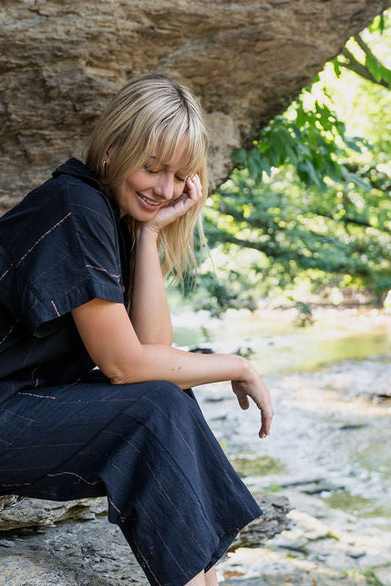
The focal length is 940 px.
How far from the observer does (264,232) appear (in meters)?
9.17

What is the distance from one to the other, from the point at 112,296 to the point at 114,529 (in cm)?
135

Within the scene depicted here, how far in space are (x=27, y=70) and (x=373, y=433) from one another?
8.23 metres

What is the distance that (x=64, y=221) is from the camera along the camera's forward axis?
271 cm

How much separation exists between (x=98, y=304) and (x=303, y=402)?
11.0 meters

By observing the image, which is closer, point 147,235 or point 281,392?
point 147,235

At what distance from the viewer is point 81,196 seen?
2744mm

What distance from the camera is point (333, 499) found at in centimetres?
919

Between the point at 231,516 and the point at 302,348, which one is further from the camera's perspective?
the point at 302,348

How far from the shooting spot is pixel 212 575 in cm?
294

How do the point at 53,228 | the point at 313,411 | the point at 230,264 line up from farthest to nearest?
the point at 313,411, the point at 230,264, the point at 53,228

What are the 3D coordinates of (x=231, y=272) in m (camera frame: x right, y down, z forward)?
(0.35, -0.20, 9.36)

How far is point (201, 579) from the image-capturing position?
2.72 m

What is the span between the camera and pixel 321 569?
5675mm

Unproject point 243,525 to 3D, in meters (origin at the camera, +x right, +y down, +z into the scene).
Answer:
(0.14, 0.70, 2.86)

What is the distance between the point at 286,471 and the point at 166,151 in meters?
7.36

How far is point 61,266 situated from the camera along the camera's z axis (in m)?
2.68

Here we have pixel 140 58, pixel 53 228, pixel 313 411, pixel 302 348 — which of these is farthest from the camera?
pixel 302 348

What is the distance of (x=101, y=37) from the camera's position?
4.58 meters

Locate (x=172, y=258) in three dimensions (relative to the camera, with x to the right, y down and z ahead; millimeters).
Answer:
(-83, -123, 3294)

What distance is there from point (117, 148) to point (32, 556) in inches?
52.9

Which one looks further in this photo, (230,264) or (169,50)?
(230,264)

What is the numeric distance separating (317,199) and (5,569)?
27.7 feet
